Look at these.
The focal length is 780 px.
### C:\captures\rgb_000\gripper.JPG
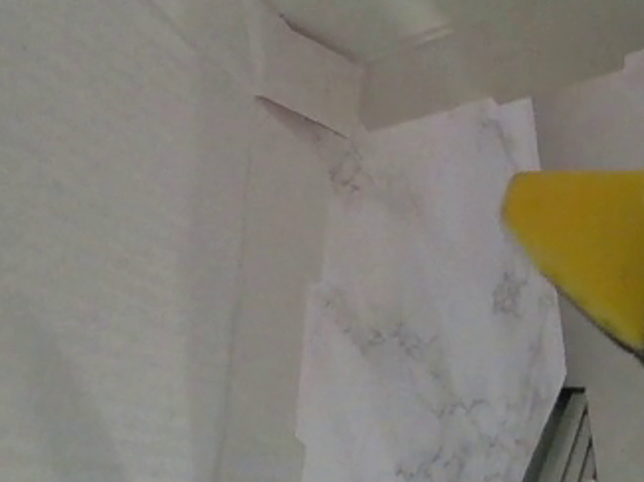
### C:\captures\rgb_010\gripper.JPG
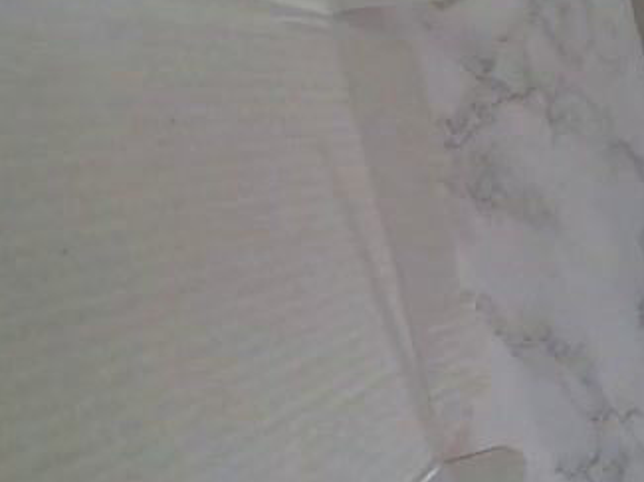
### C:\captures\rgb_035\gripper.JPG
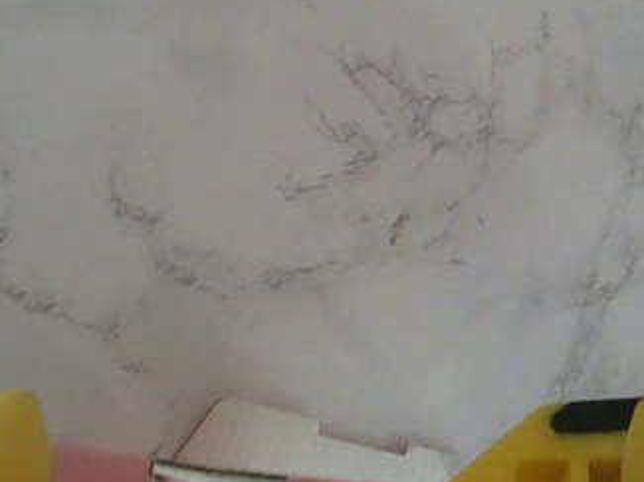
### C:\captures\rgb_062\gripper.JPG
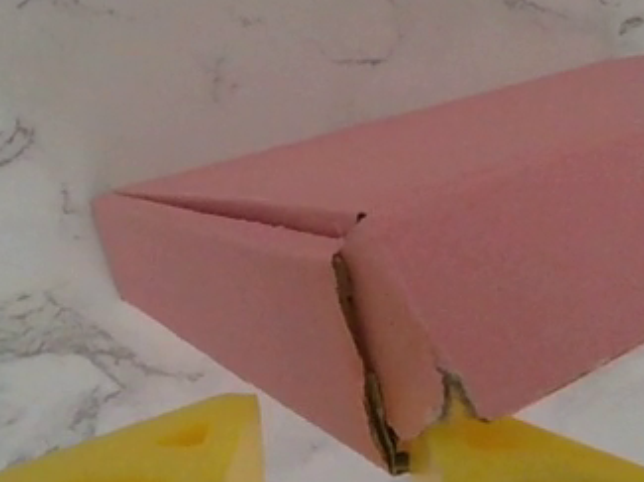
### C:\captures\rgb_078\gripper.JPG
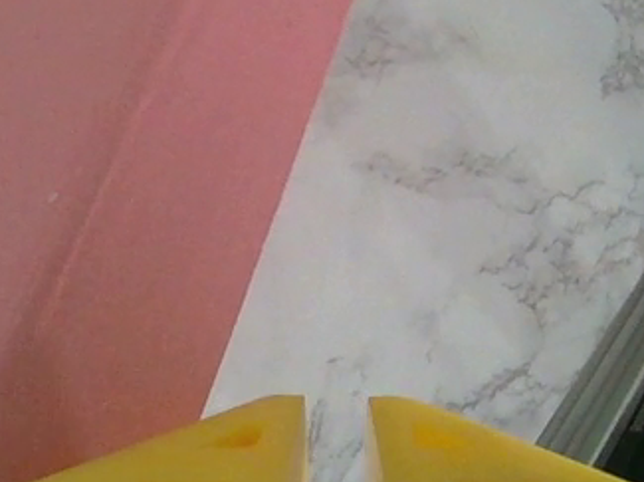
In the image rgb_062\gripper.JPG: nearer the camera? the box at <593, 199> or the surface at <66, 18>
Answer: The box at <593, 199>
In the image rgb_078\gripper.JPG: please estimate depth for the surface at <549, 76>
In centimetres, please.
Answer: Around 39.1cm
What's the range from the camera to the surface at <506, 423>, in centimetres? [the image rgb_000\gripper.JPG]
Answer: Around 41.2cm
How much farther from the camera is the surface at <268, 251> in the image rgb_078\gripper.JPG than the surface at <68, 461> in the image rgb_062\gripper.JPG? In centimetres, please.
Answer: 19.0cm
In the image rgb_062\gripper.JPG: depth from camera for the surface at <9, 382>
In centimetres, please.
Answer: Around 19.5cm
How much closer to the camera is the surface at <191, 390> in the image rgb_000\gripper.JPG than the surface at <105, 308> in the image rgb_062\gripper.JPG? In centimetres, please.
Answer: 3.1cm
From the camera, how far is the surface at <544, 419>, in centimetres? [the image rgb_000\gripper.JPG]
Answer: Around 49.8cm
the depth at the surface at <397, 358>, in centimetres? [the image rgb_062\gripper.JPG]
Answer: Around 8.6cm
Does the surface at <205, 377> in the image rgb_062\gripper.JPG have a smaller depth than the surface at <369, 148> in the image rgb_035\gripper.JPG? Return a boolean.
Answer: True
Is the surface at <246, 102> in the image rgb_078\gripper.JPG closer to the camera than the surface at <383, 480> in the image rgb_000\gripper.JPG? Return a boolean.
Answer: True
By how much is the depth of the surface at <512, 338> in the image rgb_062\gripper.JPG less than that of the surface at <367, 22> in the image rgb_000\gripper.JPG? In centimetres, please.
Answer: 14.7cm
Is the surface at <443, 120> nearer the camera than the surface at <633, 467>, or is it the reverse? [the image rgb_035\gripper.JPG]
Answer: The surface at <633, 467>
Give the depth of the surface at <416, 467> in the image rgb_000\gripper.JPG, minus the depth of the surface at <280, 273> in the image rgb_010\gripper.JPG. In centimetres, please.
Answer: 11.1cm
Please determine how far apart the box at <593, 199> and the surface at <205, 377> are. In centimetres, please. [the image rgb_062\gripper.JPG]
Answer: Around 14.4cm
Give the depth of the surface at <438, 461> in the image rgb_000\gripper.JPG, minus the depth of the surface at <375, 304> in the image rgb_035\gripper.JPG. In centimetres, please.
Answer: 5.4cm
